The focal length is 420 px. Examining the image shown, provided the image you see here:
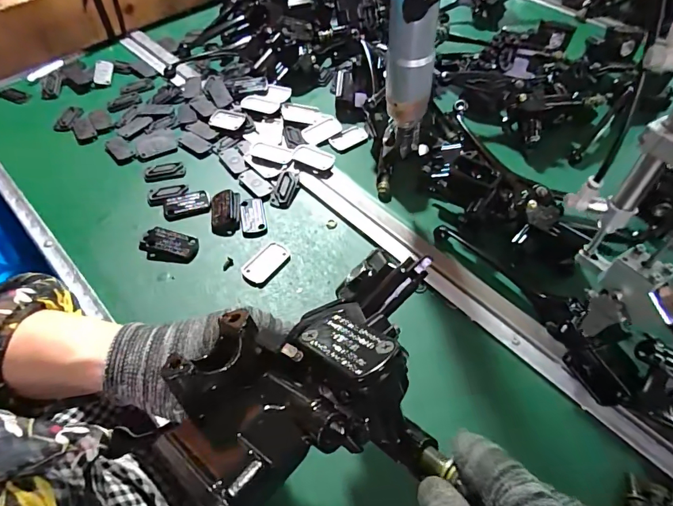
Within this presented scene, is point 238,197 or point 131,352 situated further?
point 238,197

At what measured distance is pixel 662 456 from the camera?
331mm

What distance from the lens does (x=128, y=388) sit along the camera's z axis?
237 mm

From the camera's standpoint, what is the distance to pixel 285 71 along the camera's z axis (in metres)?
0.595

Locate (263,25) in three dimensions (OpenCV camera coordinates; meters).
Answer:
(-0.111, -0.347, 0.638)

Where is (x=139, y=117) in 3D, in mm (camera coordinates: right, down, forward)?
(-269, -185, 572)

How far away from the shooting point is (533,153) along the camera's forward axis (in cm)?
53.5

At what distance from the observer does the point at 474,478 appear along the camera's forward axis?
0.511 feet

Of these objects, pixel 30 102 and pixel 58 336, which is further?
pixel 30 102

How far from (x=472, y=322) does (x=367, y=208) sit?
17.2 cm

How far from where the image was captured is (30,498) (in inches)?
7.25

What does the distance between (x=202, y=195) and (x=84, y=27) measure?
16.10 inches

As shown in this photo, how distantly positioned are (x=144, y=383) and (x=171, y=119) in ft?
1.443

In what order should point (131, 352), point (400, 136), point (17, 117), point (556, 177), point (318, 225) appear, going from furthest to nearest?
point (17, 117) → point (556, 177) → point (318, 225) → point (400, 136) → point (131, 352)

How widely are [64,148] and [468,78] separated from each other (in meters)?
0.638

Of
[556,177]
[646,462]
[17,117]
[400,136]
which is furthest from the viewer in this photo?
[17,117]

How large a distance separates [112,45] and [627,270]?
779mm

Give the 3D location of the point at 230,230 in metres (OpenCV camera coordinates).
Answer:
(-0.117, -0.025, 0.463)

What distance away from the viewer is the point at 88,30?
663 mm

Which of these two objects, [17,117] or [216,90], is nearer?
[216,90]

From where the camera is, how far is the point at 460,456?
0.539 ft

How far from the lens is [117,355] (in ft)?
0.787

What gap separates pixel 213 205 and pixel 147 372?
0.276m
